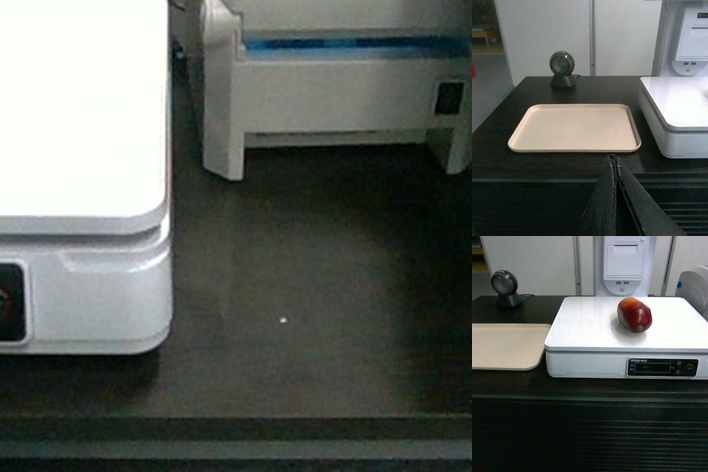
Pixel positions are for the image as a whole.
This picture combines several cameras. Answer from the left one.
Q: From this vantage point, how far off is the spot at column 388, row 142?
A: About 579 mm
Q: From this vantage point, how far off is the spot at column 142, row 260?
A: About 375 mm
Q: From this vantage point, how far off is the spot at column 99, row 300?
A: About 376 mm
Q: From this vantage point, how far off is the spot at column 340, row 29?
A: About 506 mm
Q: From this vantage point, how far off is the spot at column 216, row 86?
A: About 526 mm
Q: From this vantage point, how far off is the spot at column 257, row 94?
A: About 524 mm
